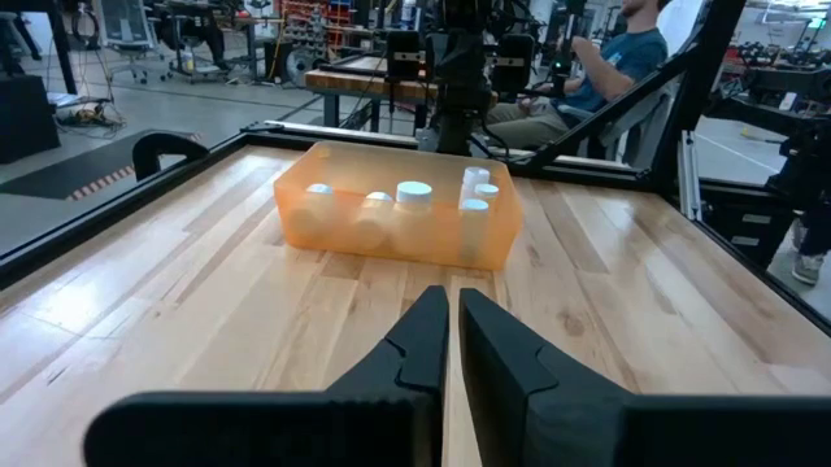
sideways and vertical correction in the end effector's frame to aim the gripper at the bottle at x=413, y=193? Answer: left by 1.6 centimetres, then down by 4.7 centimetres
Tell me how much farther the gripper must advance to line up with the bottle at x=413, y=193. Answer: approximately 31.2 centimetres
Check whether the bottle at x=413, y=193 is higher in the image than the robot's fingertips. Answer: yes
